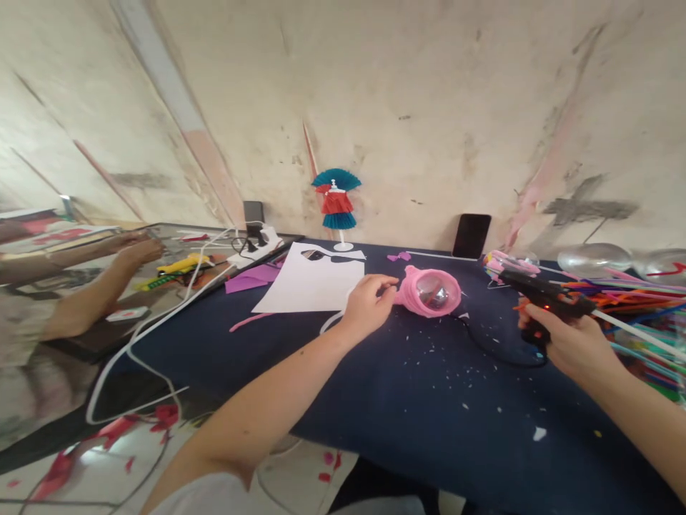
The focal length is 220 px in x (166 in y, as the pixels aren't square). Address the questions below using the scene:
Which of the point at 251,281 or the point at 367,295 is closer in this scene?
the point at 367,295

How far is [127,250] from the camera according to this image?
2.091 feet

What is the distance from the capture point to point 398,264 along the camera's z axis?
580 mm

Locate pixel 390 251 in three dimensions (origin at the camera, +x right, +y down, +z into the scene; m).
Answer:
(0.144, -0.022, 0.651)

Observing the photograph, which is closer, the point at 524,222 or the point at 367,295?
the point at 367,295

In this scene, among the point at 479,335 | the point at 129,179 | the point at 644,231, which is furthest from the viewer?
the point at 129,179

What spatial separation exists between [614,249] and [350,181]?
62.7 centimetres

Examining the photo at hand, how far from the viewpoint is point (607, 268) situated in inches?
15.18

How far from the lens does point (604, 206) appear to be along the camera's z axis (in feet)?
1.29

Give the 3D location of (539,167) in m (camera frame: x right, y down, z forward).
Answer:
(0.400, -0.243, 0.403)

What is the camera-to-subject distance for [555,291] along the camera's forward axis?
22.6 cm

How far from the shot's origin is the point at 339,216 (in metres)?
0.62

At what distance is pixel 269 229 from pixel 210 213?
388 mm

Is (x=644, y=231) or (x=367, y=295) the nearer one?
(x=367, y=295)

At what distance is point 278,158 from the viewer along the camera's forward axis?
2.138 feet

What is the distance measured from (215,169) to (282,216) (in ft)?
0.90

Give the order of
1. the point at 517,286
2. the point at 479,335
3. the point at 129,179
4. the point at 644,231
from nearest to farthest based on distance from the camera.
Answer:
the point at 517,286, the point at 479,335, the point at 644,231, the point at 129,179

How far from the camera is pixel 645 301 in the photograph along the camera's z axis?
29.5 centimetres

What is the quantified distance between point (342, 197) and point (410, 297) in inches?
15.03

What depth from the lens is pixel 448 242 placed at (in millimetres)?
602

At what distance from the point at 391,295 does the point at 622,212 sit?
556 mm

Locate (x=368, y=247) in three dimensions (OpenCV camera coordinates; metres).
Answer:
(0.082, -0.040, 0.693)

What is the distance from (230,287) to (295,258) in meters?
0.17
